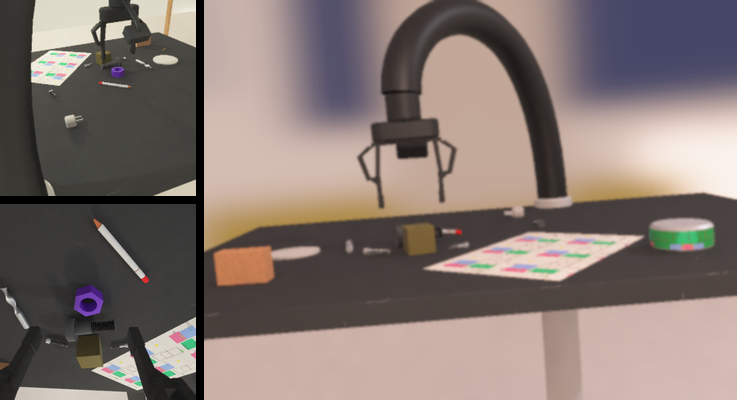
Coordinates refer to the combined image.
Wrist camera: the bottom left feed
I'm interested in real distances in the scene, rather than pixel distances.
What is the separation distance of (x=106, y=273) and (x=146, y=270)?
5.3cm

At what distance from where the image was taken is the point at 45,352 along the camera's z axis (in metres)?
0.271

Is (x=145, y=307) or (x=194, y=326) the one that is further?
(x=194, y=326)

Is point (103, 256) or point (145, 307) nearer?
point (103, 256)

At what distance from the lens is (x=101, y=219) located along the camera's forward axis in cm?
12.7

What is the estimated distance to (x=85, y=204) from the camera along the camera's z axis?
11.9 centimetres

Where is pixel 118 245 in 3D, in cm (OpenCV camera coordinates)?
(2.3, -6.4, 13.8)

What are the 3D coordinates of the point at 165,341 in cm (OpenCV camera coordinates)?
(13.7, 8.1, 25.9)

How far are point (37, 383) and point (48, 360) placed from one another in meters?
0.166

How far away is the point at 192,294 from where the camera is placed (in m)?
0.191

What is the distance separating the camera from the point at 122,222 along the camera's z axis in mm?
131

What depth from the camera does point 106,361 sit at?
302mm

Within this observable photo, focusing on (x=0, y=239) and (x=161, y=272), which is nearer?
(x=0, y=239)

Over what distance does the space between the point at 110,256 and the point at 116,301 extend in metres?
0.072

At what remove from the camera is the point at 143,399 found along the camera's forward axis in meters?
1.581

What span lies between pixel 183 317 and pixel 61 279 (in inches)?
8.47

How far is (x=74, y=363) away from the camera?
30.6cm

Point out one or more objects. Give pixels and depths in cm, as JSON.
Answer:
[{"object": "block", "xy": [89, 352], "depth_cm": 21.1}, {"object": "pen", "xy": [120, 250], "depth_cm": 14.0}, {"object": "nut", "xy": [90, 307], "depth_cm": 18.5}, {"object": "bolt", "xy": [85, 328], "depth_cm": 19.0}]
